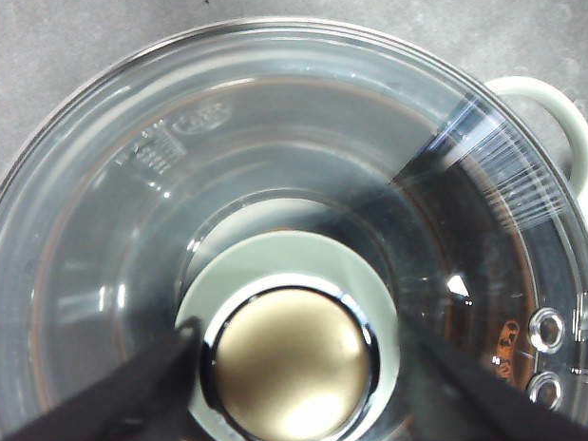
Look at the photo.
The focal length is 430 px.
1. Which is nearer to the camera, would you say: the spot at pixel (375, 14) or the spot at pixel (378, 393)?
spot at pixel (378, 393)
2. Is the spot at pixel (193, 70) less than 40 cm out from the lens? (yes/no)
Yes
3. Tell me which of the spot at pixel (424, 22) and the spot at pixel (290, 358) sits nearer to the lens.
spot at pixel (290, 358)
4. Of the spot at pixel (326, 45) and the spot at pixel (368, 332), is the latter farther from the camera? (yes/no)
No
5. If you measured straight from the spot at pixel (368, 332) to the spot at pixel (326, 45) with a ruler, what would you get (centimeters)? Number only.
11.9
